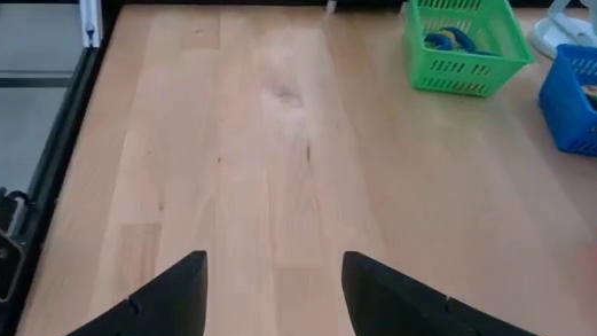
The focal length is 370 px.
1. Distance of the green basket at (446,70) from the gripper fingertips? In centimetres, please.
39.4 centimetres
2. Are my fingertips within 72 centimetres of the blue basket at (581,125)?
Yep
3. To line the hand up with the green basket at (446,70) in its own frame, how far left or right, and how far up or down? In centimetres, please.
Right: 20.7 centimetres, up: 5.0 centimetres
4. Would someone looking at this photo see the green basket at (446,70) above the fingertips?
Yep
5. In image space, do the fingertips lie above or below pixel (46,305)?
Above
